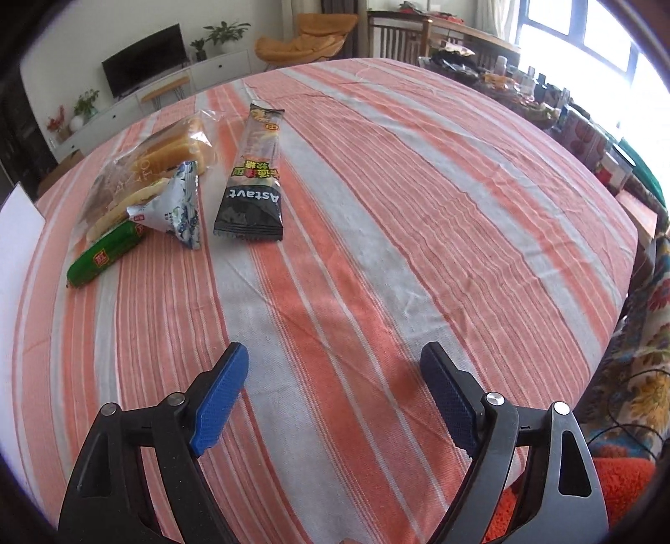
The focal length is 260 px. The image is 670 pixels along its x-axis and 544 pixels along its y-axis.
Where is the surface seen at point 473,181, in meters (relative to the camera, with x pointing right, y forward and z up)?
(0.122, 0.187, 0.082)

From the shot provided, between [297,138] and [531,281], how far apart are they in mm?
238

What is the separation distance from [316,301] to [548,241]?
0.611 ft

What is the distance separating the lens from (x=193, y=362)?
118 millimetres

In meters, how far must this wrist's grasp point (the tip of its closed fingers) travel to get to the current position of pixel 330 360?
0.012

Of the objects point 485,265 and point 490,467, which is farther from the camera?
point 485,265

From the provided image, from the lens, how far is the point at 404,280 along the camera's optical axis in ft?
0.456

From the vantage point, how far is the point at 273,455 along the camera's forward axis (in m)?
0.094

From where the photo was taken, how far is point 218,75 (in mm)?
1786

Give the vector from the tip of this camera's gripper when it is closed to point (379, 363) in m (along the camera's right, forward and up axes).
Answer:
(0.021, -0.014, -0.004)

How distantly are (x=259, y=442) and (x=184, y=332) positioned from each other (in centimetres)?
7.3

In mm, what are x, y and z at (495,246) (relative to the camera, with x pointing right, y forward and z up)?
(111, 150, 21)

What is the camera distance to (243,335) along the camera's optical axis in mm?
126

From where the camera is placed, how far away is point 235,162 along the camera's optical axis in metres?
0.177

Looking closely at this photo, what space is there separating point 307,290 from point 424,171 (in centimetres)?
14.3

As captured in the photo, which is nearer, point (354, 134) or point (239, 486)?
point (239, 486)

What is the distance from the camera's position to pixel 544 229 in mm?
158

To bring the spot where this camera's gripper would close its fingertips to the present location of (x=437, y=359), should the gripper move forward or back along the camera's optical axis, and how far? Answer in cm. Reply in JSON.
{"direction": "back", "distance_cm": 3.4}

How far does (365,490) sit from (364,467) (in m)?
0.012

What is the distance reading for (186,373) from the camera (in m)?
0.114

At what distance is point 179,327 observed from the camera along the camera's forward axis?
5.06 inches

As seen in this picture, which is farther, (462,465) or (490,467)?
(462,465)

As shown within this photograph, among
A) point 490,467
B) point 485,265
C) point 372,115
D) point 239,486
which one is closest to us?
point 490,467

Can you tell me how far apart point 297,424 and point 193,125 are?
0.244 meters

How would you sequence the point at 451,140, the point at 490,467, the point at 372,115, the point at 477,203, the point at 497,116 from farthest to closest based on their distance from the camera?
the point at 497,116 > the point at 372,115 > the point at 451,140 > the point at 477,203 > the point at 490,467

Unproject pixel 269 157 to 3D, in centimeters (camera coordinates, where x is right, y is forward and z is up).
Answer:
(-5.1, 19.2, 9.8)

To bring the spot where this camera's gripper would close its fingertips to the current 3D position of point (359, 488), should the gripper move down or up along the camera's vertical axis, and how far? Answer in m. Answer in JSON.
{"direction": "down", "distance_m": 0.056}
